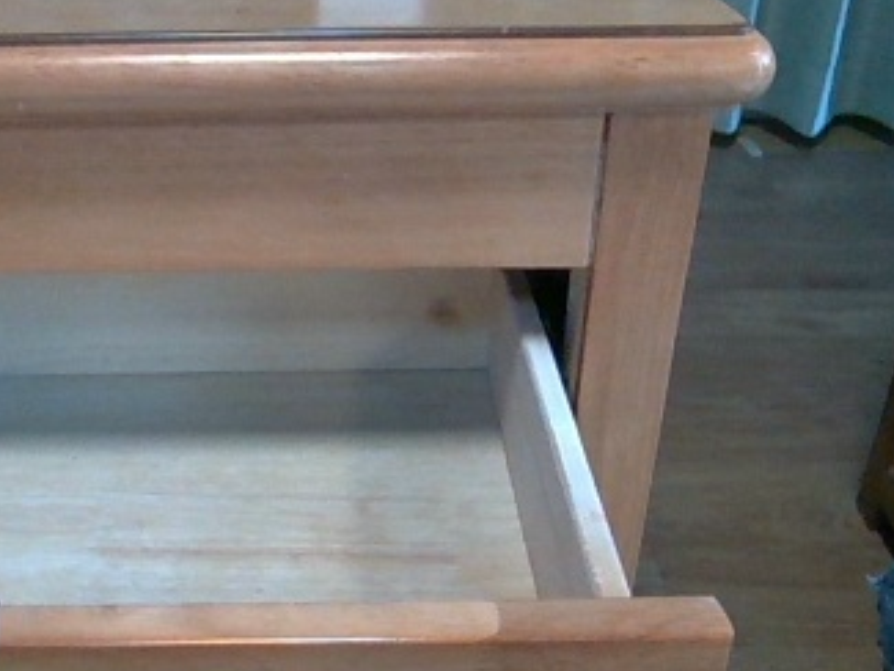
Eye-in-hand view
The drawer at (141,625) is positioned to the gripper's left.
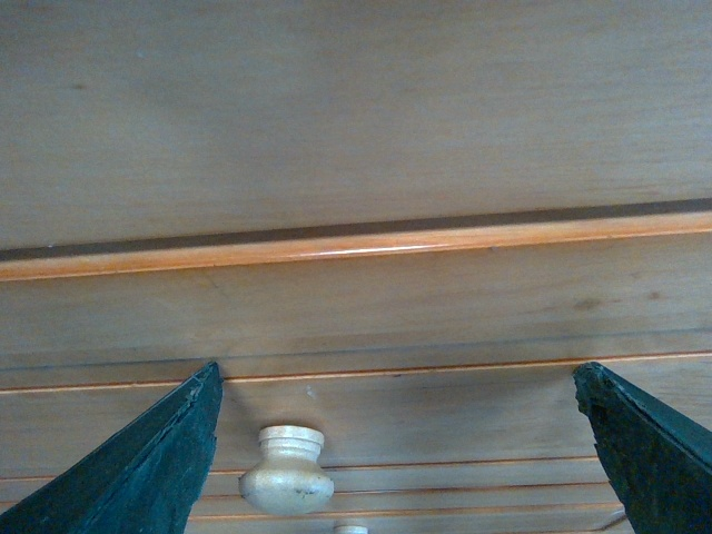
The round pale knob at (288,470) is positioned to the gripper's left.
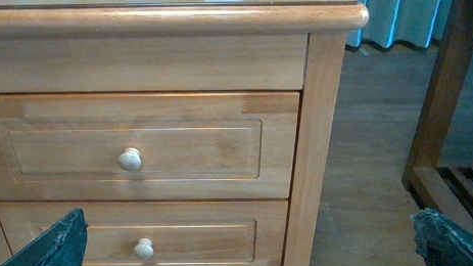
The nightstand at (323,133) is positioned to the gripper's right.
